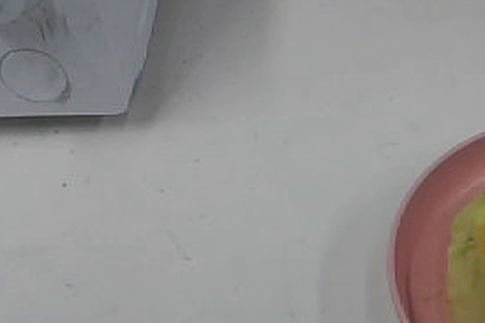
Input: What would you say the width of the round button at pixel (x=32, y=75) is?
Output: Roughly 1.4 in
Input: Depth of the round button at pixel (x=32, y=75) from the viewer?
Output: Roughly 19.4 in
